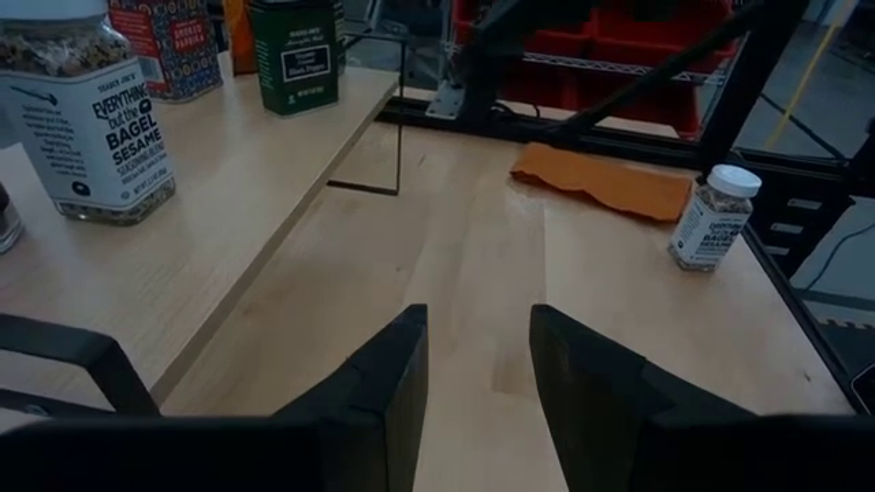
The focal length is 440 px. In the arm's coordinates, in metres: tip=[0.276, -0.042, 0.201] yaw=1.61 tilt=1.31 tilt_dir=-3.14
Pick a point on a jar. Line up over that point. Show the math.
Jar: at (718, 211)
Going straight down, the gripper lands: below the picture
Offset right in the picture ≈ 0.281 m
Offset up in the picture ≈ 0.305 m
Picture right, in the arm's axes = (cos(yaw), sin(yaw)) = (cos(1.61), sin(1.61)) = (-0.039, 0.999)
Picture up, in the arm's axes = (-sin(yaw), cos(yaw)) = (-0.999, -0.039)
Move = offset right × picture right + offset up × picture up = 0.281 × (-0.039, 0.999) + 0.305 × (-0.999, -0.039) = (-0.316, 0.269) m
Goal = tip + move = (0.276, -0.042) + (-0.316, 0.269) = (-0.040, 0.227) m
Distance to move = √((-0.316)² + 0.269²) = 0.415 m
Lined up before the move (within 0.02 m)? 0.415 ≥ 0.02, so no
